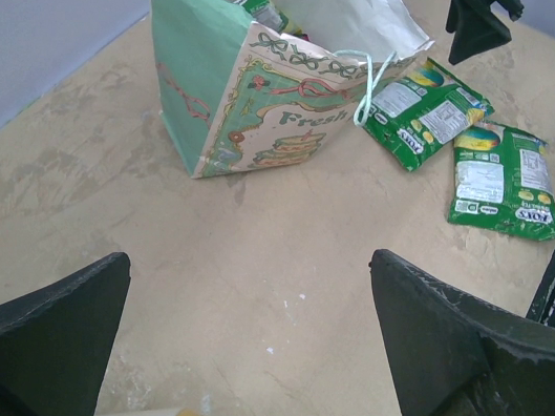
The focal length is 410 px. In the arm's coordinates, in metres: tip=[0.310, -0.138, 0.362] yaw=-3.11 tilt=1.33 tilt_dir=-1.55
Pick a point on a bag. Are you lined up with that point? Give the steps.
Bag: pixel (256, 96)
Spot straight below the gripper: (256, 362)
Error right in the picture ≈ -0.001 m
Error up in the picture ≈ 0.220 m
Picture right, in the arm's axes = (cos(yaw), sin(yaw)) = (cos(-3.11), sin(-3.11)) = (-1.000, -0.032)
Picture up, in the arm's axes = (-sin(yaw), cos(yaw)) = (0.032, -1.000)
Move = error right · picture right + error up · picture up = -0.001 · (-1.000, -0.032) + 0.220 · (0.032, -1.000) = (0.008, -0.220) m
Goal = tip + move = (0.310, -0.138) + (0.008, -0.220) = (0.318, -0.358) m
Distance to move = √(0.008² + (-0.220)²) = 0.220 m
Lined up (within 0.02 m)? 0.220 ≥ 0.02, so no
